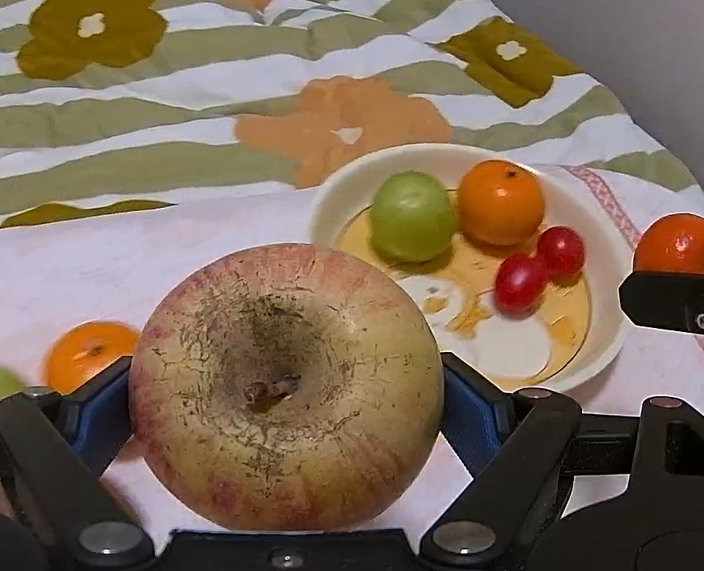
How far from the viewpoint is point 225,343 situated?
11.8cm

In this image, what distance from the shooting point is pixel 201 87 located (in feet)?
2.551

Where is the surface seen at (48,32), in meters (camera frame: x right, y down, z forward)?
(-0.490, -0.408, 0.822)

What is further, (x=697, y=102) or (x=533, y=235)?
(x=697, y=102)

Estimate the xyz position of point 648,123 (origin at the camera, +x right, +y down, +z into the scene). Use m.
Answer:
(0.586, -0.300, 1.038)

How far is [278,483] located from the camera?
0.109 m

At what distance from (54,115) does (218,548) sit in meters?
0.799

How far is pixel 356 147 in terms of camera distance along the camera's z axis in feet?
2.407

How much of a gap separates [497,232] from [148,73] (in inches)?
24.71

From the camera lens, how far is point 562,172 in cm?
45.3

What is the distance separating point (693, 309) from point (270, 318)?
129mm

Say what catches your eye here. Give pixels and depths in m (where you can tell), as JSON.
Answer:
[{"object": "plate", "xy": [609, 299]}, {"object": "large red-yellow apple", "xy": [286, 386], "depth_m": 0.121}]

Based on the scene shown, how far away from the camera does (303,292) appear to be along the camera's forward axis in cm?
12.2

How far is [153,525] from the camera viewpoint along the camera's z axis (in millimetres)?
244

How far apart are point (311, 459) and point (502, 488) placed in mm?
43

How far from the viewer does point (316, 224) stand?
13.45 inches

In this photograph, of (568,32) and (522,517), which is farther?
(568,32)

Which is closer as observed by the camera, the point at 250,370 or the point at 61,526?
the point at 61,526
